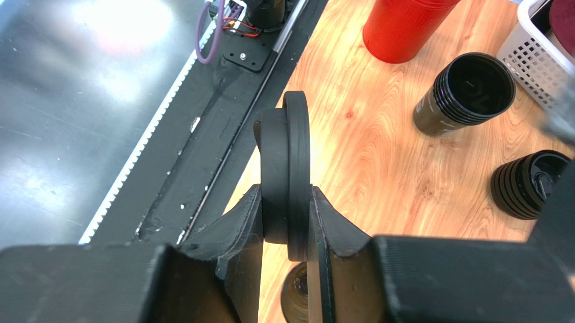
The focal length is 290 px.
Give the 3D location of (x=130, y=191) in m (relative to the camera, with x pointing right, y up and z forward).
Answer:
(-0.229, -0.047, 0.430)

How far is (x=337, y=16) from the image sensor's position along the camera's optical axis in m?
0.522

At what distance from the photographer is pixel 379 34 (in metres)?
0.461

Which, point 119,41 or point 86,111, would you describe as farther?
point 119,41

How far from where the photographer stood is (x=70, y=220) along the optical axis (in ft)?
1.375

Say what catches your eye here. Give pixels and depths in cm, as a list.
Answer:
- red cup (404, 20): 41.0 cm
- black lid (287, 135): 12.6 cm

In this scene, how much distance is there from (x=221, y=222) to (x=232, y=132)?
37.9 centimetres

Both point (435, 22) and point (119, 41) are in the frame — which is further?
point (119, 41)

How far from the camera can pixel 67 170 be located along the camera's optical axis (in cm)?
43.6

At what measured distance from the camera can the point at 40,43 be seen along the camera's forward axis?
48.3 cm

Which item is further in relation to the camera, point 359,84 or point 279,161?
point 359,84

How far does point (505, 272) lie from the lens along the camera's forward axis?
3.2 centimetres

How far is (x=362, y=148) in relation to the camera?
0.466 m

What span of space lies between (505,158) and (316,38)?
37.4cm

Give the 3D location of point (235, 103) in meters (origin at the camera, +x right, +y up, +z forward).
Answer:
(-0.079, 0.092, 0.473)

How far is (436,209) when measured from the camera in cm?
44.8

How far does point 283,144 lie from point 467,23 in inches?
22.98
